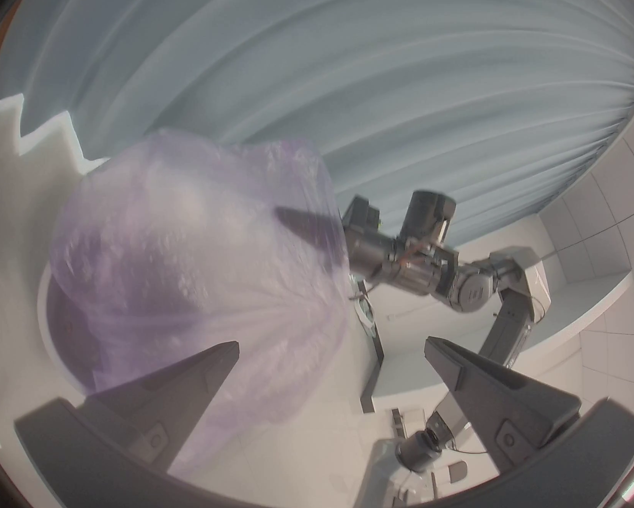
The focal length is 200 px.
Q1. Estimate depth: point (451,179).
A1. Its depth is about 73.5 cm.

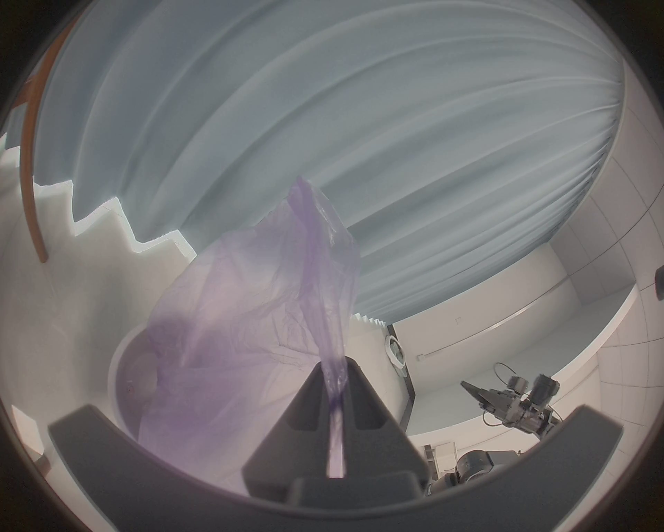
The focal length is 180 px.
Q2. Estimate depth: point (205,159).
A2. Its depth is about 26.1 cm.

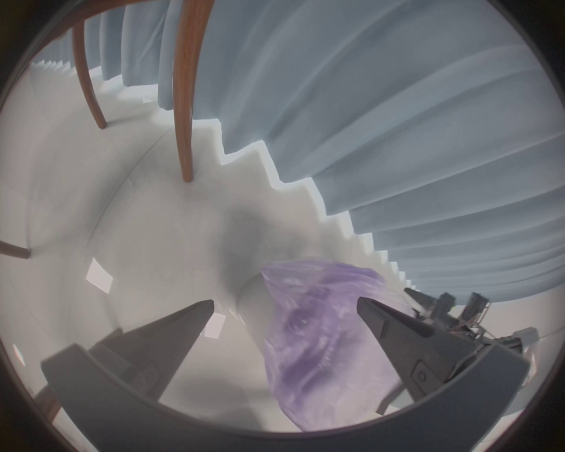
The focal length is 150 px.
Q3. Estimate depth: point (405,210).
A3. Its depth is about 40.7 cm.

